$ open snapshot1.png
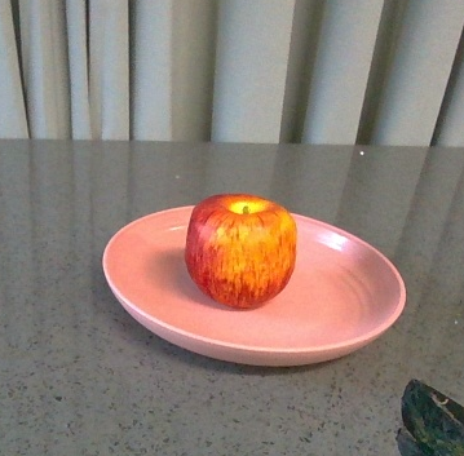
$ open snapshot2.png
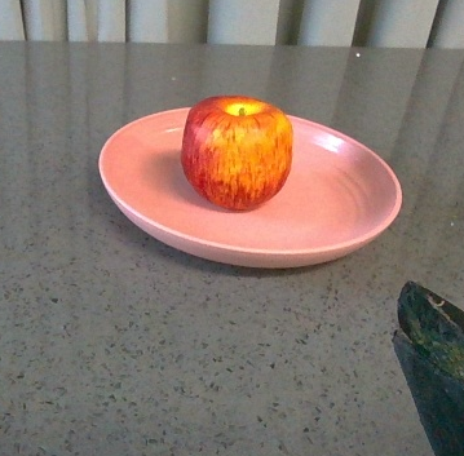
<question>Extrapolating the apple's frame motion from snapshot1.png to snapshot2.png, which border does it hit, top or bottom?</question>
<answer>Top.</answer>
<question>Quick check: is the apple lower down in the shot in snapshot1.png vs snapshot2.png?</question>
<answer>Yes.</answer>
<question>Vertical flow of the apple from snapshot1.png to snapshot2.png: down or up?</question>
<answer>Up.</answer>
